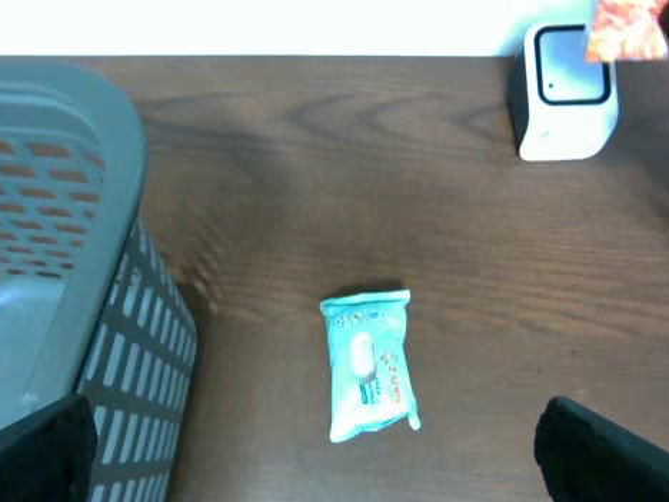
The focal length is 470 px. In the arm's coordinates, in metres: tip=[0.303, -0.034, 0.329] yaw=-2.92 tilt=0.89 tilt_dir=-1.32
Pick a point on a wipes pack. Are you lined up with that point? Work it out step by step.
Wipes pack: pixel (373, 401)
Spot straight below the gripper: (322, 462)
Offset right in the image ≈ 0.043 m
Offset up in the image ≈ 0.047 m
Image right, in the arm's axes = (cos(yaw), sin(yaw)) = (cos(-2.92), sin(-2.92)) = (-0.976, -0.220)
Image up, in the arm's axes = (-sin(yaw), cos(yaw)) = (0.220, -0.976)
Move = offset right × image right + offset up × image up = 0.043 × (-0.976, -0.220) + 0.047 × (0.220, -0.976) = (-0.032, -0.055) m
Target = tip + move = (0.303, -0.034) + (-0.032, -0.055) = (0.271, -0.089) m
Distance to move = √((-0.032)² + (-0.055)²) = 0.064 m
Lined up (within 0.02 m)? 0.064 ≥ 0.02, so no
